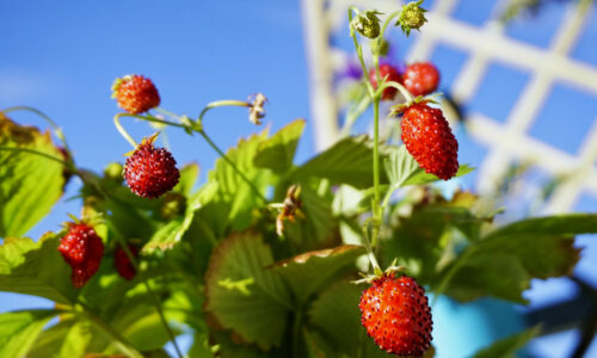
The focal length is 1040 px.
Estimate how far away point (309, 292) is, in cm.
27.8
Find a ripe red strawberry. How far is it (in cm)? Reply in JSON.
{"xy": [430, 140], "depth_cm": 22.0}
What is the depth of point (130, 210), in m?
0.280
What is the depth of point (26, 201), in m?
0.290
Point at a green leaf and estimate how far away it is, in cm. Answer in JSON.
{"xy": [511, 265], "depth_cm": 31.0}
